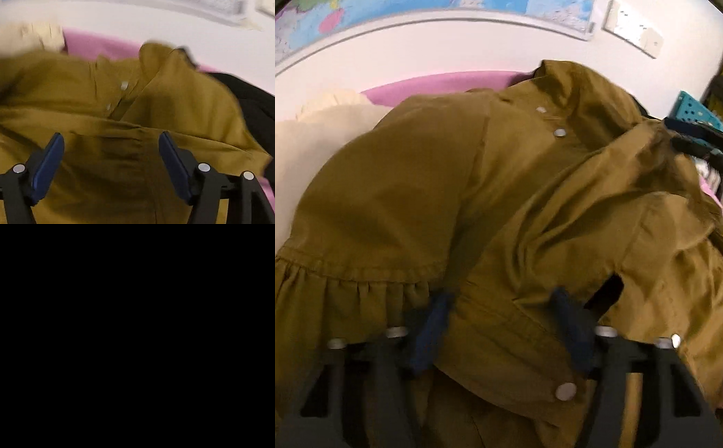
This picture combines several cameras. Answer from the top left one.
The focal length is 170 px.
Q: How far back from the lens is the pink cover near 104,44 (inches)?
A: 14.2
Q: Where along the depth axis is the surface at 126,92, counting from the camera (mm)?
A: 251
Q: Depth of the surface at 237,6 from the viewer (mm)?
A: 204
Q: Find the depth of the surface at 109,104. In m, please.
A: 0.234
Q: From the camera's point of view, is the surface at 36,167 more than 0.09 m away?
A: no
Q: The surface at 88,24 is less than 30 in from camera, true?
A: yes
